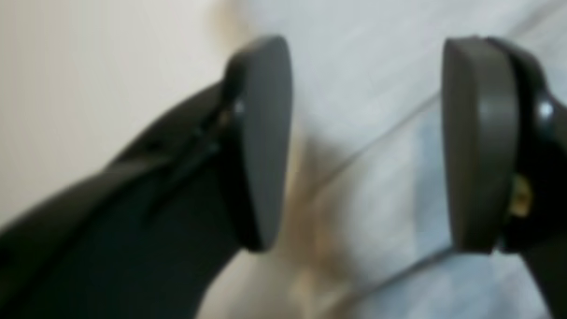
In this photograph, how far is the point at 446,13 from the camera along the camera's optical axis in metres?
0.18

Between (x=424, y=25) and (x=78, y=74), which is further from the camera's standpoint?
(x=78, y=74)

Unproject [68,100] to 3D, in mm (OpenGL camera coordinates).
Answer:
(-100, 30, -264)

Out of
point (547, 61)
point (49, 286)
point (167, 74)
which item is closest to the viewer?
point (49, 286)

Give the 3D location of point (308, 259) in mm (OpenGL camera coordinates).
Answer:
(12, -42, -226)

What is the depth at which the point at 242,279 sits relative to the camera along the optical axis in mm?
244

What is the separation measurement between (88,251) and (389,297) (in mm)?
162

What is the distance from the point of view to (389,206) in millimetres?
203

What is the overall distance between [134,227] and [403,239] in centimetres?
14.4

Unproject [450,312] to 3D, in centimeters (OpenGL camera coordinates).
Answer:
(6.6, -6.0, -20.0)

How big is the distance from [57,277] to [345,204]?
0.512ft

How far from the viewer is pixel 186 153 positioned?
8.8 centimetres

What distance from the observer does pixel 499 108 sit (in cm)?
8.0

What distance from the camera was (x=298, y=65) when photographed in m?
0.21

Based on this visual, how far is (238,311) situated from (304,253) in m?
0.04

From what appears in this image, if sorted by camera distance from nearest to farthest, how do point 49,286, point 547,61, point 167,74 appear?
point 49,286
point 547,61
point 167,74

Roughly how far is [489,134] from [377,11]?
0.12 metres

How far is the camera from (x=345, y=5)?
19.8 centimetres

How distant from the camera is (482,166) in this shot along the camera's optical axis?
83mm

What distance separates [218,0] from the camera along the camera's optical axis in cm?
22.0

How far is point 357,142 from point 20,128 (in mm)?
174

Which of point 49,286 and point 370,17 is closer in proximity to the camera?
point 49,286

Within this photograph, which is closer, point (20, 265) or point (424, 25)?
point (20, 265)
